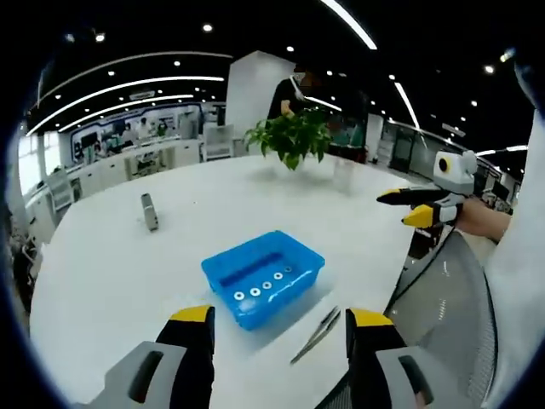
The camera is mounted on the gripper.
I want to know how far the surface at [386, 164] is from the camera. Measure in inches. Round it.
181 in
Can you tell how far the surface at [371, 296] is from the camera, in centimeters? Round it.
29 cm
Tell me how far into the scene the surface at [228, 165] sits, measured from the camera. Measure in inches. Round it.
39 in
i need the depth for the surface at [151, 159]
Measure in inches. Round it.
124 in
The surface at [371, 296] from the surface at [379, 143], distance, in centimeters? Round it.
564 cm
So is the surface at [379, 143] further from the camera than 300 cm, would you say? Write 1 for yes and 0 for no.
1
